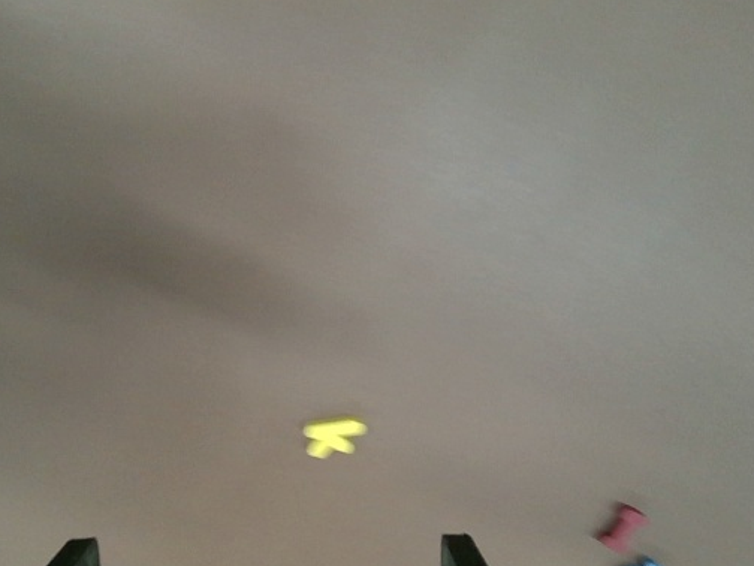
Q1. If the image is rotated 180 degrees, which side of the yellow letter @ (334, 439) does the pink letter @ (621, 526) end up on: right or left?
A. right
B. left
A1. B

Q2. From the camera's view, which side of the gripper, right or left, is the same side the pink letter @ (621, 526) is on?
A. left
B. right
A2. B

